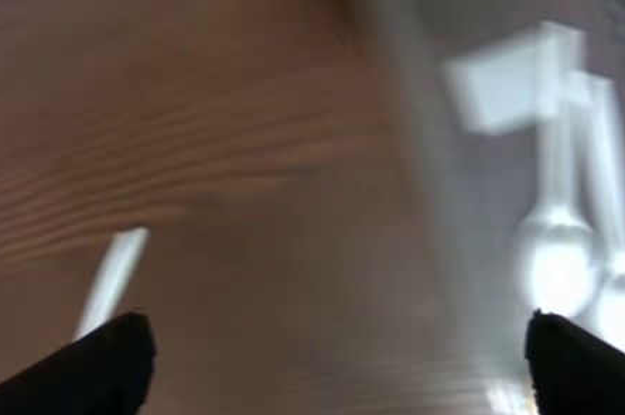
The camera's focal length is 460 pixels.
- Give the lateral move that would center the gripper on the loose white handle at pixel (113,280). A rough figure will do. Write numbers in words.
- Left by seven inches
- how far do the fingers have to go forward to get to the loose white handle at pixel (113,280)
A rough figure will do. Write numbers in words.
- Eight inches
